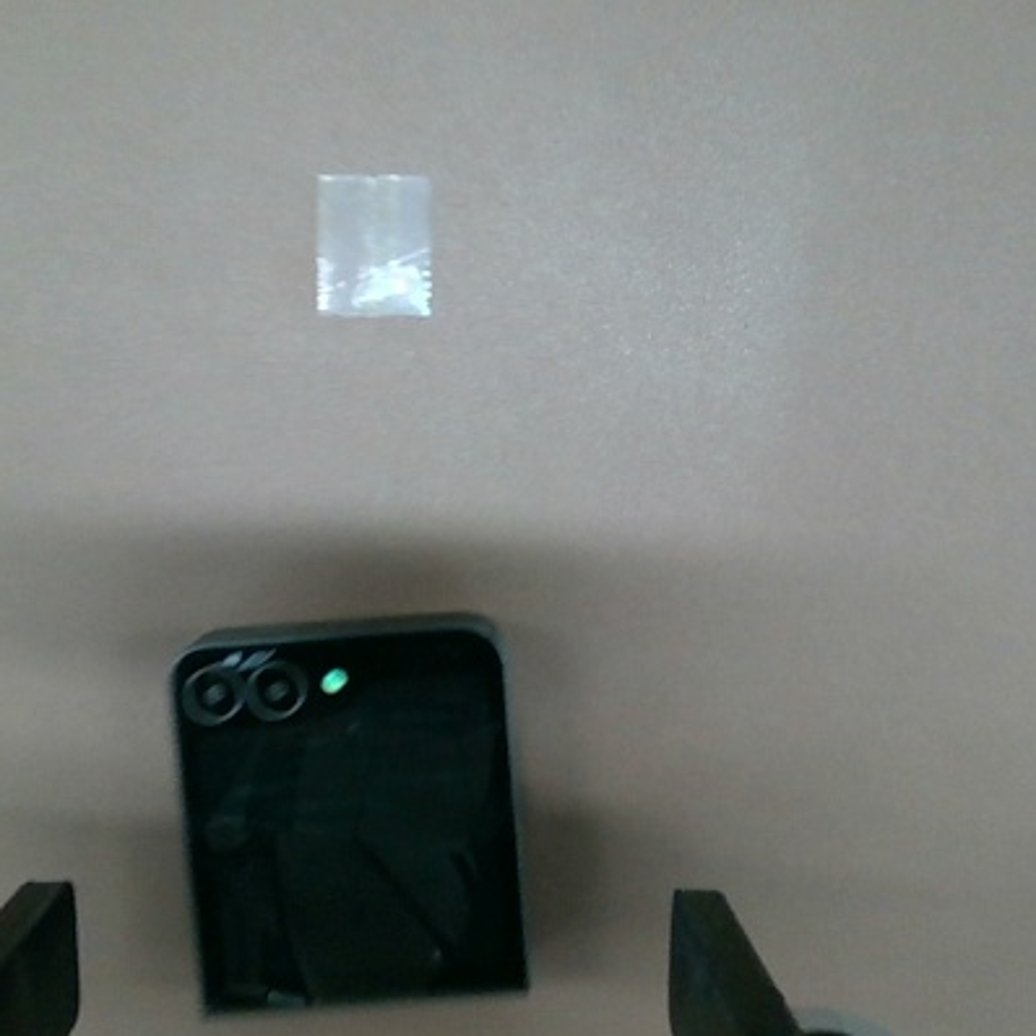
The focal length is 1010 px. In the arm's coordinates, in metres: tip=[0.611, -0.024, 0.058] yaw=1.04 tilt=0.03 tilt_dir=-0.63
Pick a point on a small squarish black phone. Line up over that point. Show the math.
Small squarish black phone: pixel (350, 810)
Where the gripper would land: (391, 805)
Offset right in the image ≈ -0.008 m
Offset up in the image ≈ -0.001 m
Image right, in the arm's axes = (cos(yaw), sin(yaw)) = (cos(1.04), sin(1.04)) = (0.506, 0.862)
Image up, in the arm's axes = (-sin(yaw), cos(yaw)) = (-0.862, 0.506)
Move = offset right × image right + offset up × image up = -0.008 × (0.506, 0.862) + (-0.001) × (-0.862, 0.506) = (-0.003, -0.007) m
Goal = tip + move = (0.611, -0.024) + (-0.003, -0.007) = (0.608, -0.031) m
Length of the move = √((-0.003)² + (-0.007)²) = 0.008 m
Lined up before the move (within 0.02 m)? 0.008 < 0.02, so yes
